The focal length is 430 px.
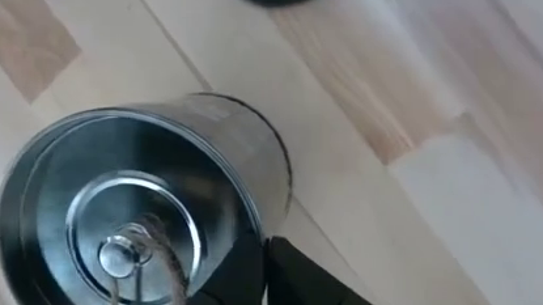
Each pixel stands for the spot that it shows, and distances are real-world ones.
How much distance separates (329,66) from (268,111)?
0.035 m

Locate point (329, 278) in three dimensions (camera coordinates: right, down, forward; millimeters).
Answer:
(10, 23, 79)

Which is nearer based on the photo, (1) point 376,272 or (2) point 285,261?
(2) point 285,261

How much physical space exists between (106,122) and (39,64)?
140 millimetres

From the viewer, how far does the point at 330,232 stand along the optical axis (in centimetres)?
21.5

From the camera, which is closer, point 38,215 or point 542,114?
point 38,215

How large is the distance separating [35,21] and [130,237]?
16.9cm

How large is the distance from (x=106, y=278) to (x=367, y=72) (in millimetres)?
144

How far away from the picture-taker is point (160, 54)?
0.215 meters

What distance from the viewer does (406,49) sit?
0.201m

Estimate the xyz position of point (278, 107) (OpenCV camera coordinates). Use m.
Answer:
(0.003, -0.021, 0.211)

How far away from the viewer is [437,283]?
211 millimetres

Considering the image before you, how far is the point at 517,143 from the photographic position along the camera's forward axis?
0.656 ft

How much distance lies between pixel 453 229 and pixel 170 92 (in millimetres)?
153

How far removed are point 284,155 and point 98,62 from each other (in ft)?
0.360

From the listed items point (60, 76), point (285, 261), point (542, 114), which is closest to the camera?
point (285, 261)

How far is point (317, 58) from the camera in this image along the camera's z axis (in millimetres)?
206

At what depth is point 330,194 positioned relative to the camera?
0.213m

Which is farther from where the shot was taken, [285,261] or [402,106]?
[402,106]

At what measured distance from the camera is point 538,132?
0.198m

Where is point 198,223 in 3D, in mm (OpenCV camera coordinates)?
(-21, 20, 120)

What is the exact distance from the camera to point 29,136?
0.231m

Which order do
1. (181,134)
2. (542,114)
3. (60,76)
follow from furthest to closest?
(60,76) > (542,114) > (181,134)
